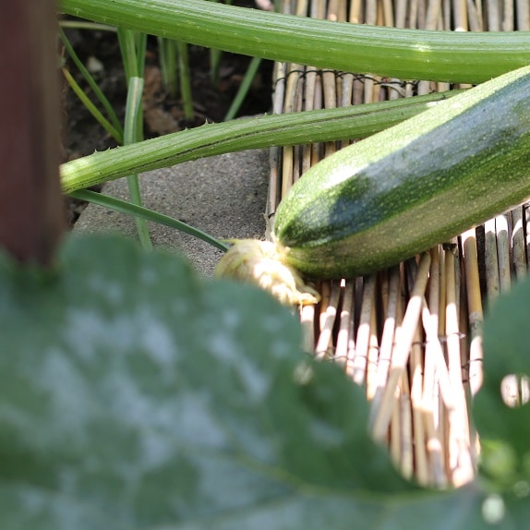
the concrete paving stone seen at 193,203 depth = 81.4 cm
